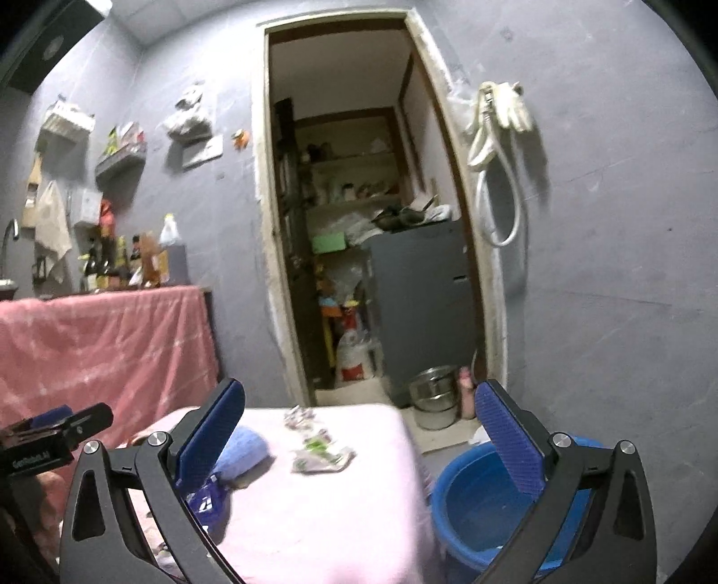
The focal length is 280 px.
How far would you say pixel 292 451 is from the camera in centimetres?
31.2

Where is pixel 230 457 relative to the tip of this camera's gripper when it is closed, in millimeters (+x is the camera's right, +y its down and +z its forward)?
(-135, 132, 109)

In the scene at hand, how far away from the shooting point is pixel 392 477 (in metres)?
0.24

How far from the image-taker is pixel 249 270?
838 mm

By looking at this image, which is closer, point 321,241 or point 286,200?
point 286,200

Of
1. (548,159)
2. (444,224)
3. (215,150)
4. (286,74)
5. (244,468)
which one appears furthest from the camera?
(286,74)

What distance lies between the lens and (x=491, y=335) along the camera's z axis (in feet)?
2.94

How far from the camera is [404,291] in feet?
4.02

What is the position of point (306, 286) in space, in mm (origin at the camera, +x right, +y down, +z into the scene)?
(-298, -79, 1642)

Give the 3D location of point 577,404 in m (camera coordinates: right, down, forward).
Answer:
(0.639, 0.300, 0.562)

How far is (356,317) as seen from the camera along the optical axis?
1.82 m

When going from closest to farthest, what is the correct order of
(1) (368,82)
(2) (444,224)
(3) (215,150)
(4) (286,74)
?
(3) (215,150) < (2) (444,224) < (4) (286,74) < (1) (368,82)

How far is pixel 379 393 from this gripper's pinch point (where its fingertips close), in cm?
148.8

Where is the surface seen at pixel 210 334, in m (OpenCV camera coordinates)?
(-0.453, 0.106, 0.770)

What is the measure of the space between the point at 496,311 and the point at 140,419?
1047 mm

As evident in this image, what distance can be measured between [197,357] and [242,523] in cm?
59.2

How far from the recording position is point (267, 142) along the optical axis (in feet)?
2.71

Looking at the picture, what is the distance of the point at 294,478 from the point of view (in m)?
0.26

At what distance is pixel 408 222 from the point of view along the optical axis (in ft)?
4.38

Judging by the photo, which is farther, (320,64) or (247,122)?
(320,64)

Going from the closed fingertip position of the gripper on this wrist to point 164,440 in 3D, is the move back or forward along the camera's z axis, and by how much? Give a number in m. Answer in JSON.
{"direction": "back", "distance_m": 0.070}

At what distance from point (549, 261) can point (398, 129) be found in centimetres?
182.1

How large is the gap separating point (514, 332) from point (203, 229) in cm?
114.3

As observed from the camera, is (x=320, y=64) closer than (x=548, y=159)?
No

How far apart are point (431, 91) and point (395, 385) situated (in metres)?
1.34

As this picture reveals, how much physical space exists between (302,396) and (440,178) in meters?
1.43

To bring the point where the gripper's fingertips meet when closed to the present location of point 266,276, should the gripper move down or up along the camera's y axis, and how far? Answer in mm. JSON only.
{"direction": "up", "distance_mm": 109}
